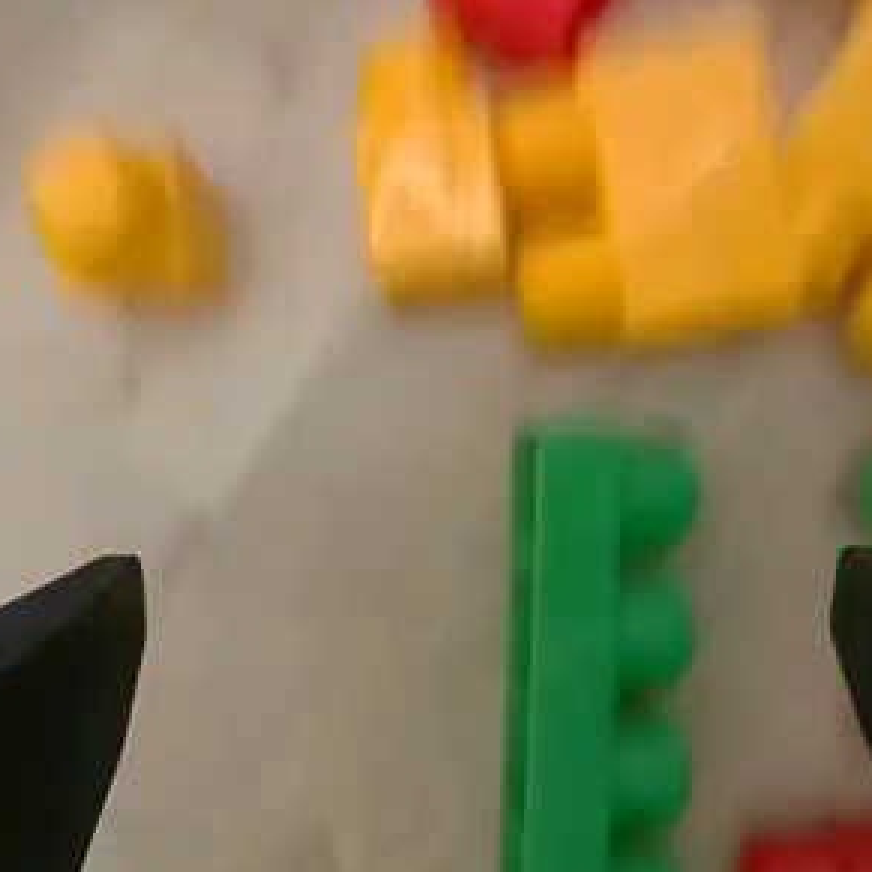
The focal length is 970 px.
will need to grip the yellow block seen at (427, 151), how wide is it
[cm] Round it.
Roughly 3 centimetres.
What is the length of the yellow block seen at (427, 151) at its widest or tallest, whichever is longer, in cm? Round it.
I'd put the yellow block seen at (427, 151) at 6 centimetres.
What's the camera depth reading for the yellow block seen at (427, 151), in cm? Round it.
About 21 centimetres from the camera.
